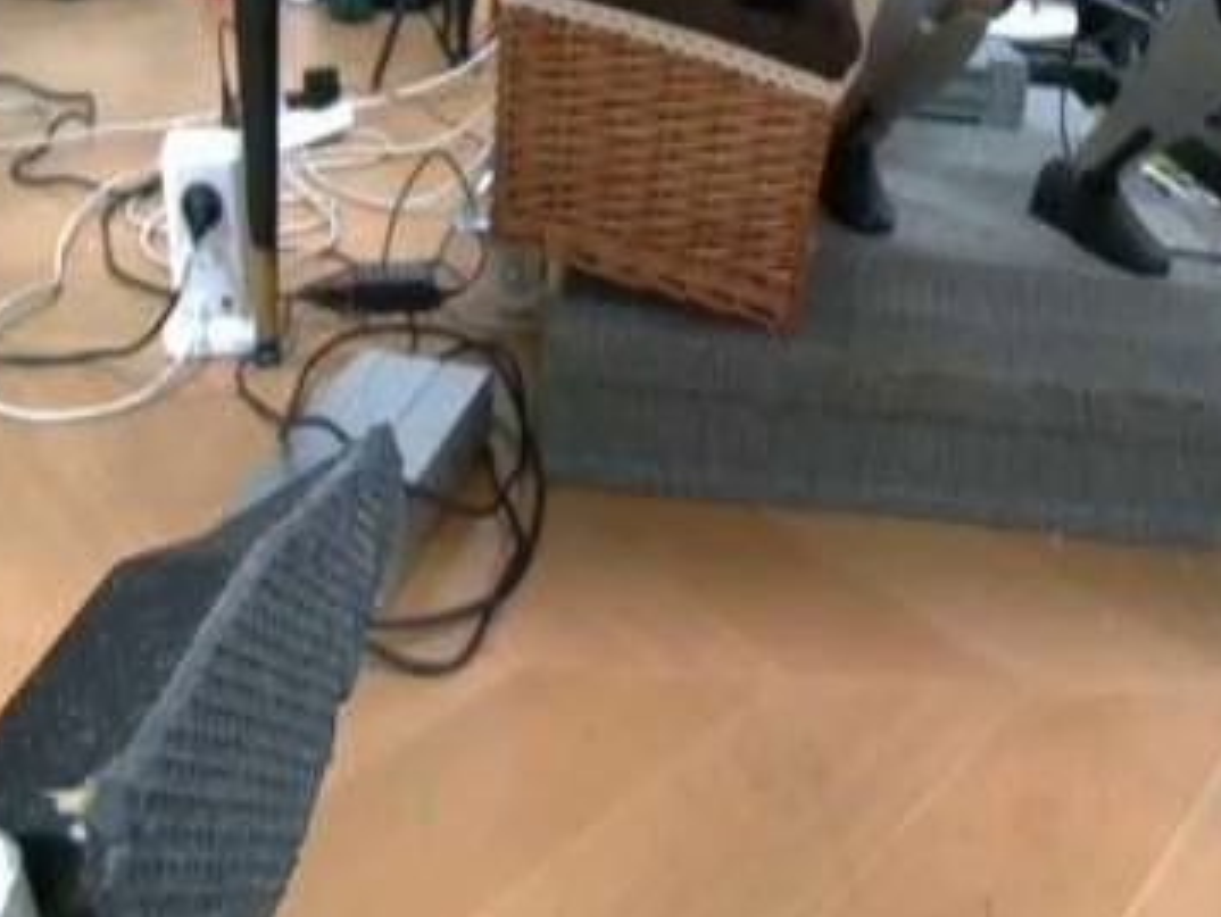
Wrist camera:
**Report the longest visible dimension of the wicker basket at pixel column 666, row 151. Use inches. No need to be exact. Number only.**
11

